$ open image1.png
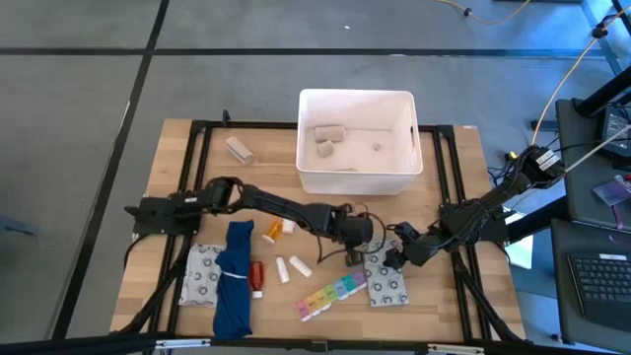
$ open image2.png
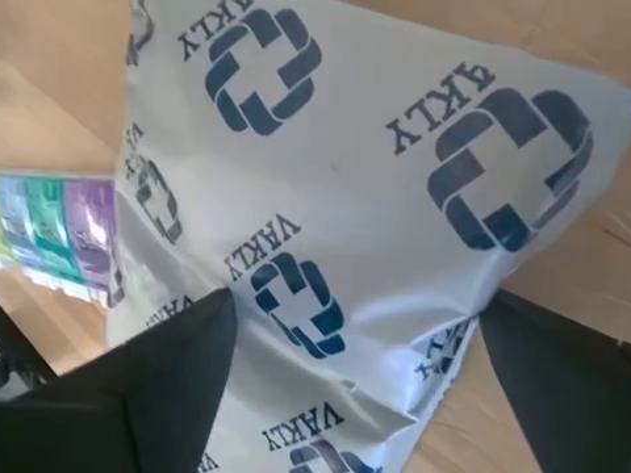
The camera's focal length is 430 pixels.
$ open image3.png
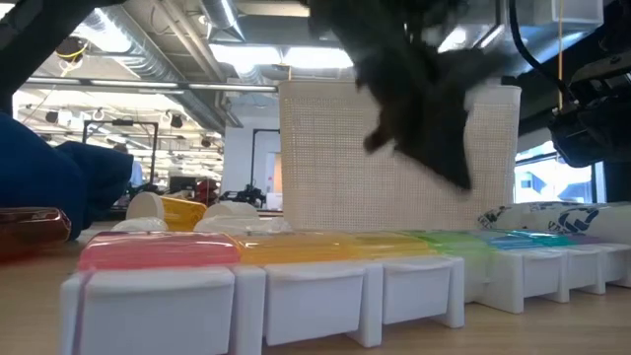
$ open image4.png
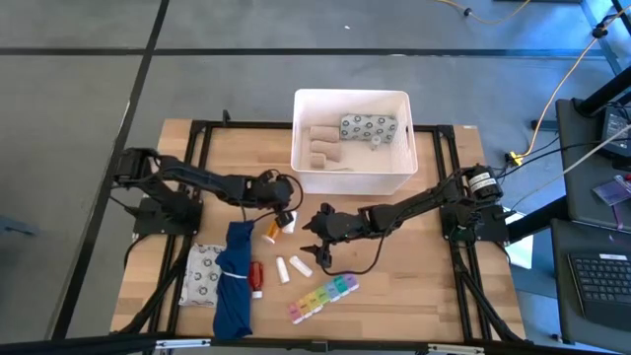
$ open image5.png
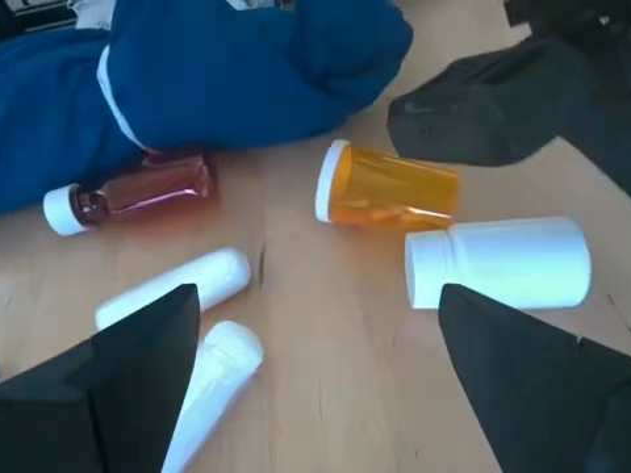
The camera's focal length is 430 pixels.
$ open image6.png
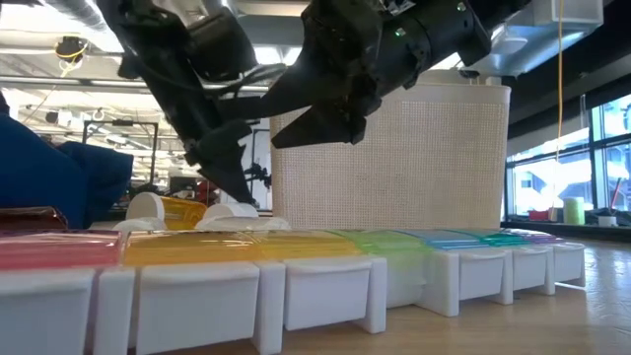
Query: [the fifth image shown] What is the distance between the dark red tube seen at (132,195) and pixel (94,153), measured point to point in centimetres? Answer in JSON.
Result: {"result_cm": 3.7}
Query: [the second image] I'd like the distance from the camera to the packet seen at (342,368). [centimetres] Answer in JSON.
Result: {"result_cm": 10.1}
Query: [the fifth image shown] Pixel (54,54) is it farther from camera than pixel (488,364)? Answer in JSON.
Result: {"result": true}
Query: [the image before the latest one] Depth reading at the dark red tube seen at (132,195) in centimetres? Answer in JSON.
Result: {"result_cm": 25.1}
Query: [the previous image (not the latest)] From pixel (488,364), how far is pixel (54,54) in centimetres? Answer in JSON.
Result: {"result_cm": 27.9}
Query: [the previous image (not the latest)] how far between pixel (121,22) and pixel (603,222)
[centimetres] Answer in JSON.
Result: {"result_cm": 28.5}
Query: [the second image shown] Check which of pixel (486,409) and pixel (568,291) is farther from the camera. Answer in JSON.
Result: {"result": "pixel (486,409)"}
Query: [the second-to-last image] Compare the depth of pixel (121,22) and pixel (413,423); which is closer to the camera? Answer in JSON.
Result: {"result": "pixel (413,423)"}
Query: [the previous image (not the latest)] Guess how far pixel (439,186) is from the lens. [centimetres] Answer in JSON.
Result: {"result_cm": 22.6}
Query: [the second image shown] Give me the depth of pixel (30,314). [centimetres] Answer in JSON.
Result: {"result_cm": 29.5}
